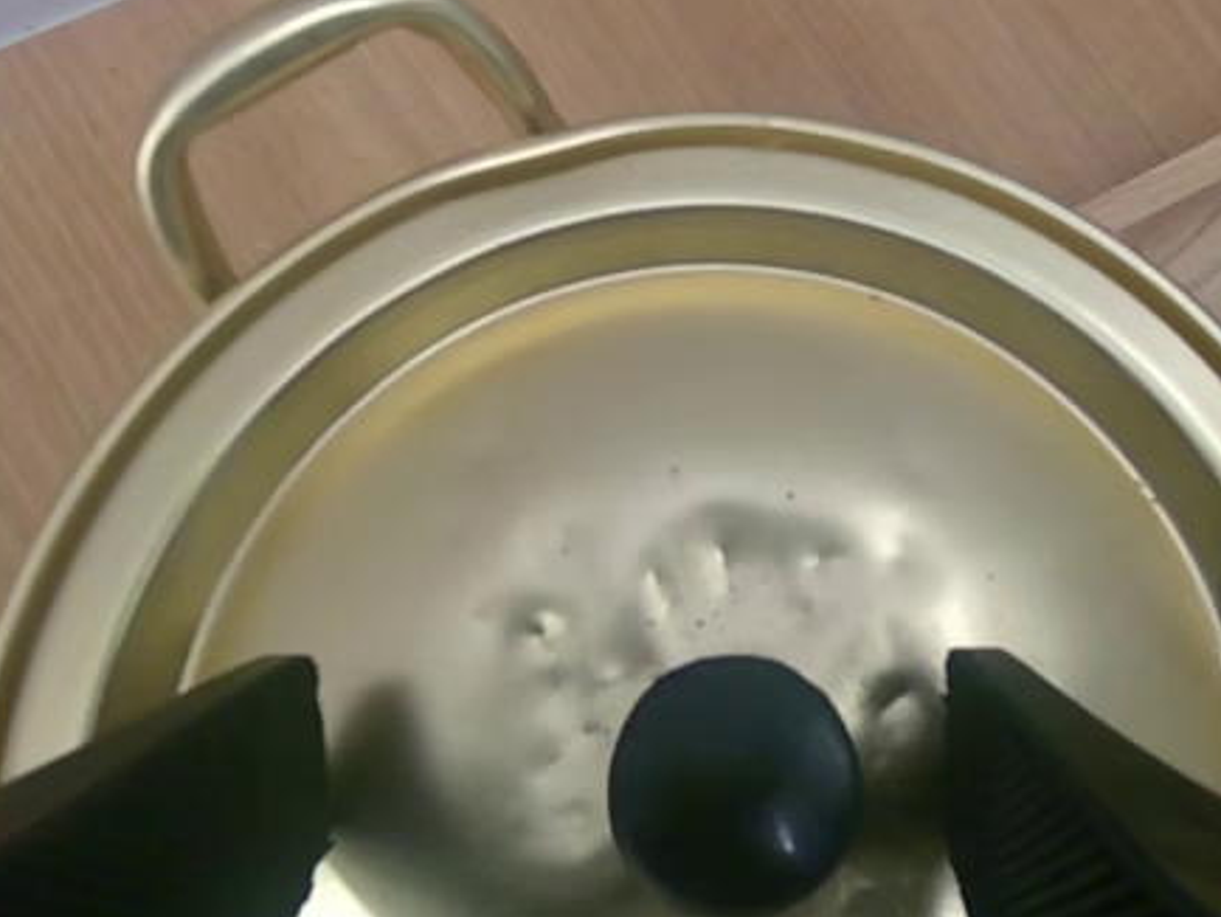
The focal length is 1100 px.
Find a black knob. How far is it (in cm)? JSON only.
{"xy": [730, 786], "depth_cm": 10.1}
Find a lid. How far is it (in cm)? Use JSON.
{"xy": [955, 400], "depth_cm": 14.6}
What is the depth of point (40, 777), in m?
0.082
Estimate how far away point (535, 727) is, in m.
0.126
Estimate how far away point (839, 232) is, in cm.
14.8
